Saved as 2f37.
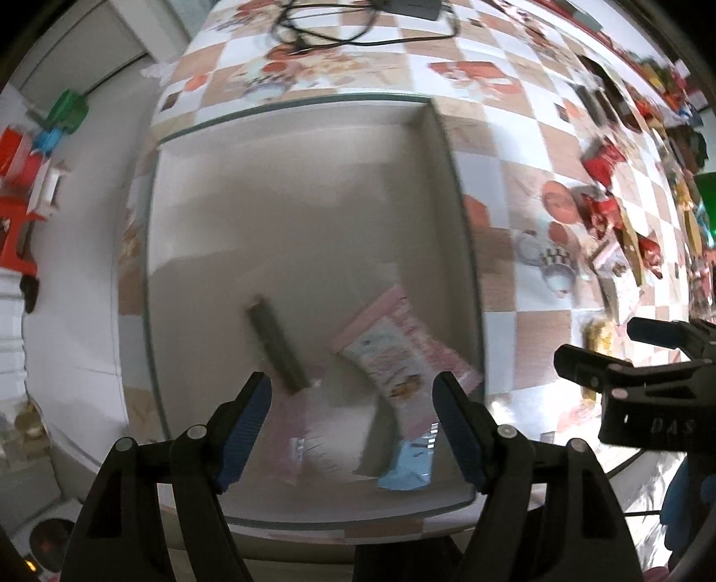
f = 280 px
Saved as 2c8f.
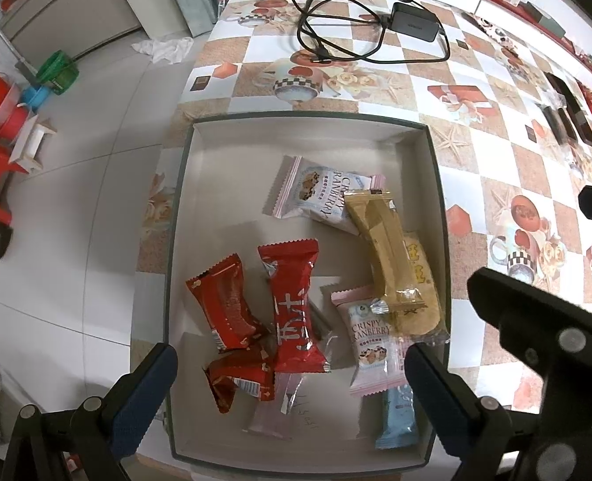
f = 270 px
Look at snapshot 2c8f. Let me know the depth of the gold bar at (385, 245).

It's about 0.178 m away.

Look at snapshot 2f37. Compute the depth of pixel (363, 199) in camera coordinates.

That's 0.180 m.

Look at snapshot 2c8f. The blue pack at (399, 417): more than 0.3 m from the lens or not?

no

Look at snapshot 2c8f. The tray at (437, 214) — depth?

Roughly 0.198 m.

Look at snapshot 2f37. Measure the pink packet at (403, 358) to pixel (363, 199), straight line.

I get 0.108 m.

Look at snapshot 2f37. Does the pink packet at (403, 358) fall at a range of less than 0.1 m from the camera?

no

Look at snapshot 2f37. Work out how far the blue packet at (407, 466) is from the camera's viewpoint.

The depth is 0.158 m.

